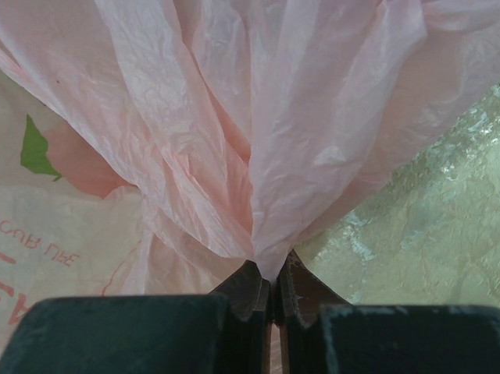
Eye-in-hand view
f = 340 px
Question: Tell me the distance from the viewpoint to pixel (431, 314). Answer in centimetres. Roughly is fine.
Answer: Approx. 3cm.

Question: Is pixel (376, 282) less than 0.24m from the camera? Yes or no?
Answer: Yes.

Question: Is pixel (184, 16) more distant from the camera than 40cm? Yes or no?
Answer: No.

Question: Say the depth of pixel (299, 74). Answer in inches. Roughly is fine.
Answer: Approx. 5in.

